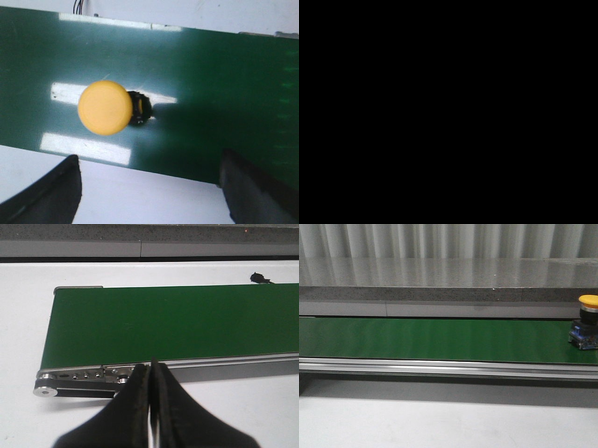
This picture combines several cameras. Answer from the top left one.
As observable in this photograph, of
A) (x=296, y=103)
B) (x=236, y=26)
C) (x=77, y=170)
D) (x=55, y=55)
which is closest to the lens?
(x=77, y=170)

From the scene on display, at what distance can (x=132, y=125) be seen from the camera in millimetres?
228

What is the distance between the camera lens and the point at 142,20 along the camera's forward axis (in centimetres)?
29.6

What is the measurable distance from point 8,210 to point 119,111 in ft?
0.25

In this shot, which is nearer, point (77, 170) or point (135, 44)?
point (77, 170)

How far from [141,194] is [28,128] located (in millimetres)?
157

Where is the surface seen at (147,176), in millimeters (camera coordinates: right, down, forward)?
(0, 90, 297)

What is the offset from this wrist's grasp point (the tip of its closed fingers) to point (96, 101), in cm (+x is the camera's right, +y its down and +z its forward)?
(-3.3, -3.5, 1.9)

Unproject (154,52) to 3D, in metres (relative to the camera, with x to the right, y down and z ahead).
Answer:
(0.006, -0.053, 0.226)

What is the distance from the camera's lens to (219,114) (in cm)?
22.0

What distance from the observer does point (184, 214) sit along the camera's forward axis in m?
0.29

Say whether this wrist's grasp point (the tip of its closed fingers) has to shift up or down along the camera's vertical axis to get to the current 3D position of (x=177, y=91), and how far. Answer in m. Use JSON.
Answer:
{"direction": "up", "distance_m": 0.046}

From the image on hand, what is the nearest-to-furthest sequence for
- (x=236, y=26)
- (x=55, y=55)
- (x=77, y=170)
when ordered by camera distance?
1. (x=77, y=170)
2. (x=55, y=55)
3. (x=236, y=26)

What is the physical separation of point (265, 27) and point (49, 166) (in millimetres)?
325

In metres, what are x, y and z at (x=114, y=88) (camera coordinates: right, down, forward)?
(-0.020, -0.010, 0.135)

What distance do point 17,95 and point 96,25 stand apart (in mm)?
108

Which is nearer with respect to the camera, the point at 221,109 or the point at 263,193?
the point at 263,193

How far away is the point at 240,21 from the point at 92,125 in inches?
9.30

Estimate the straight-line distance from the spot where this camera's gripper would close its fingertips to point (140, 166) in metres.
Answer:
0.11

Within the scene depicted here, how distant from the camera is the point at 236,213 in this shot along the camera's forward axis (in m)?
0.10

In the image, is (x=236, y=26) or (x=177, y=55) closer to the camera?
(x=177, y=55)

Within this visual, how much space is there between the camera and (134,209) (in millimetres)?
298

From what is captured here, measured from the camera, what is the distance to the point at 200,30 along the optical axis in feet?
0.73

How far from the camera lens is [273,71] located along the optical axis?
0.708 ft

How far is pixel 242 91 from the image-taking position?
0.22 metres

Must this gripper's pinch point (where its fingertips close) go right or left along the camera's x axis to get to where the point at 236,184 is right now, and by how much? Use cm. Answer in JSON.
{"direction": "right", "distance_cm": 3.4}

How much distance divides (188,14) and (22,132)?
0.23 metres
